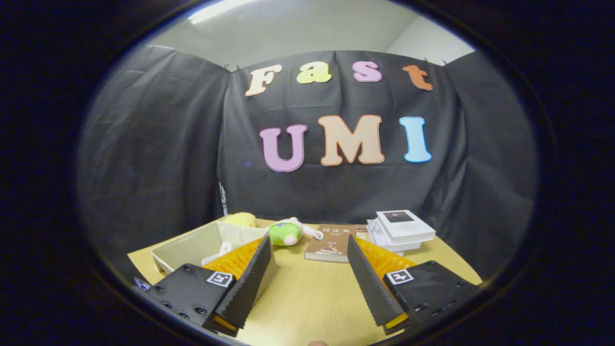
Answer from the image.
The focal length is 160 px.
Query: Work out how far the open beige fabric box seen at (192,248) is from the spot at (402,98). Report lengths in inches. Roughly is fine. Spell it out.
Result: Fifty inches.
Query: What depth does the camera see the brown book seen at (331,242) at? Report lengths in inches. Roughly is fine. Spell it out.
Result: Twenty-one inches.
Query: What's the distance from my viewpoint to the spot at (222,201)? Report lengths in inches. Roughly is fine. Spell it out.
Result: Forty-two inches.
